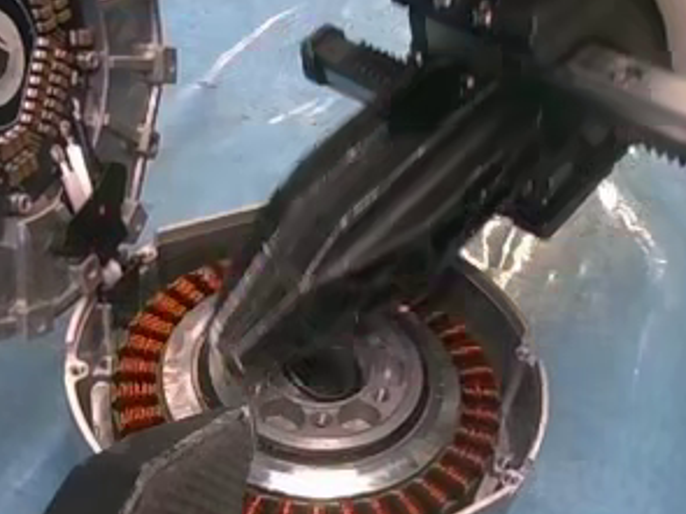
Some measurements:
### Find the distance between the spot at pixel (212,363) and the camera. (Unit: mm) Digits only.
178

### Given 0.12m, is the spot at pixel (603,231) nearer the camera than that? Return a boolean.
False

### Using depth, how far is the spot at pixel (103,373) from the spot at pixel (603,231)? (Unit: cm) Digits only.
15.8

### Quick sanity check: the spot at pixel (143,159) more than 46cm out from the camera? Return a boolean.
False

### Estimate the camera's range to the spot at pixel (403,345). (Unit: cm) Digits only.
18.9

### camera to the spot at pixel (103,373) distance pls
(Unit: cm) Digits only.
17.8

